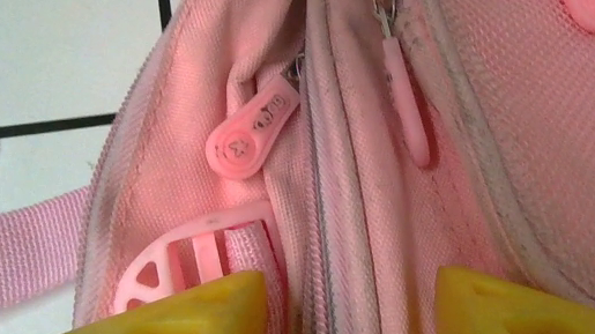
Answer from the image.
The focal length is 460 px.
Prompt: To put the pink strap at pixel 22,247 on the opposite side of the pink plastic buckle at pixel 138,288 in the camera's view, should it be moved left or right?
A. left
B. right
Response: B.

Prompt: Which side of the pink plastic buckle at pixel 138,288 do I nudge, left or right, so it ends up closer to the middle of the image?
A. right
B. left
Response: B.

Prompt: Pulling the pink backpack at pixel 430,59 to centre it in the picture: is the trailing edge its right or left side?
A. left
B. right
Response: B.

